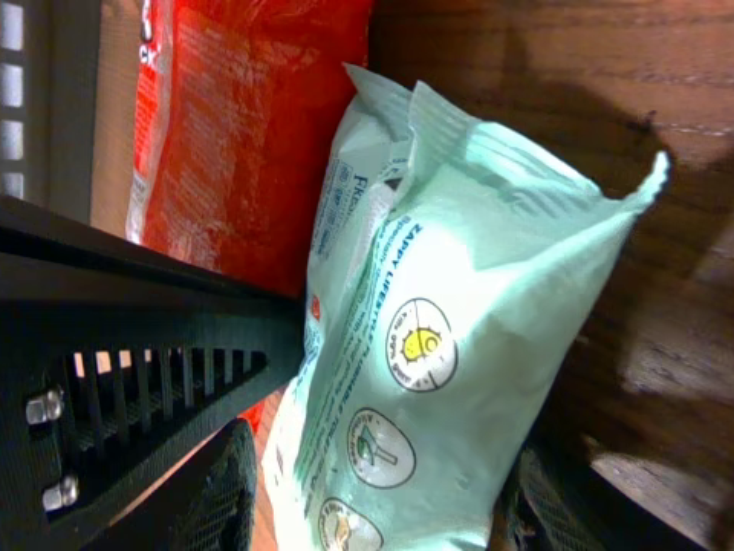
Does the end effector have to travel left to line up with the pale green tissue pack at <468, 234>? no
